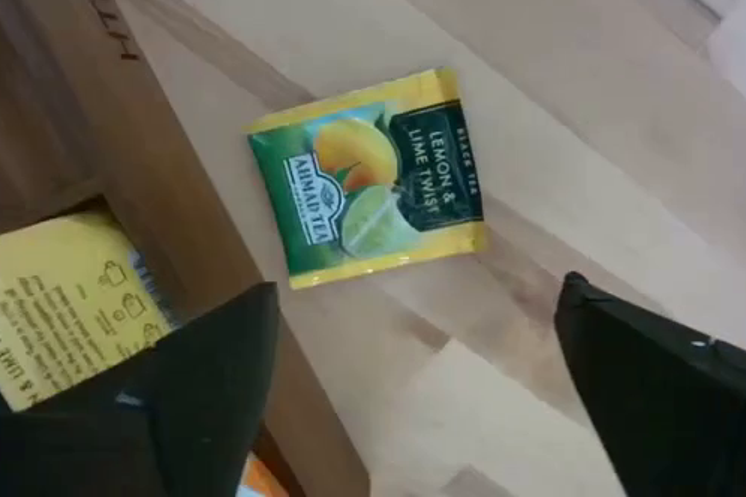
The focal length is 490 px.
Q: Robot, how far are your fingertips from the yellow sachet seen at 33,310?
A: 9.6 cm
